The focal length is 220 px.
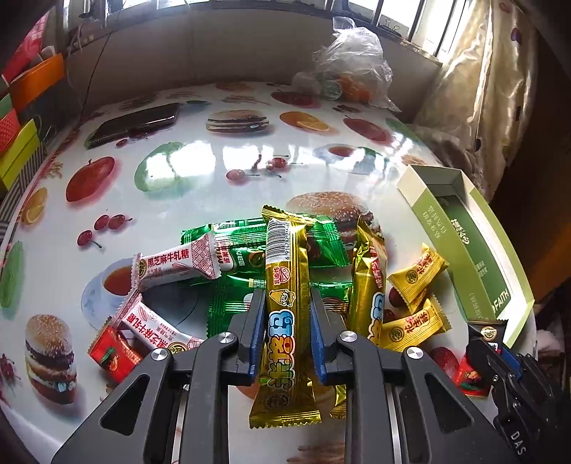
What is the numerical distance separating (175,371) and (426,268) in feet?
0.632

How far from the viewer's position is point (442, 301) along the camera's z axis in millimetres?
167

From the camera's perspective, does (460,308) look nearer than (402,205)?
Yes

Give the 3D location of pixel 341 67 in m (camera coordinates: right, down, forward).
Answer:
(0.117, -0.350, 0.333)

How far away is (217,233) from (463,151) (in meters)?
0.718

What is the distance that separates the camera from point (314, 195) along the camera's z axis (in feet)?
0.704

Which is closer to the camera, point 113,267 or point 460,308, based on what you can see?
point 113,267

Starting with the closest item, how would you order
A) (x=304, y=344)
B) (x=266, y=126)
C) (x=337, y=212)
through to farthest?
(x=304, y=344) < (x=337, y=212) < (x=266, y=126)

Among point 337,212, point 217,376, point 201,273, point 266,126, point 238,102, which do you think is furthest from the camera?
point 238,102

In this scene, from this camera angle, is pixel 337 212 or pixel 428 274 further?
pixel 337 212

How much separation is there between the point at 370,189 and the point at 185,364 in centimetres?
24.1

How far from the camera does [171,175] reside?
20.5 cm

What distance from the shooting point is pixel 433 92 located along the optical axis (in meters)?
0.472

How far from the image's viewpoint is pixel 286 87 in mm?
404

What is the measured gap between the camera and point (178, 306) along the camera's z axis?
0.137 m

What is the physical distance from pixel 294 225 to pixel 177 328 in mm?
104

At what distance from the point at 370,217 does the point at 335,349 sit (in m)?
0.165

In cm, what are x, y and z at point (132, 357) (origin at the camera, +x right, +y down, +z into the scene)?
(-9.6, 7.4, 9.9)

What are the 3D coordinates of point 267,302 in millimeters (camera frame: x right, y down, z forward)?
(-9, 33, 110)

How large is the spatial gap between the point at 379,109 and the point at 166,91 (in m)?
0.488

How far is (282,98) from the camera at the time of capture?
1.174 feet

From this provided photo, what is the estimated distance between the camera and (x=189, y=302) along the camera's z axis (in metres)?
0.140

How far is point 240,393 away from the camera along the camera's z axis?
0.370ft
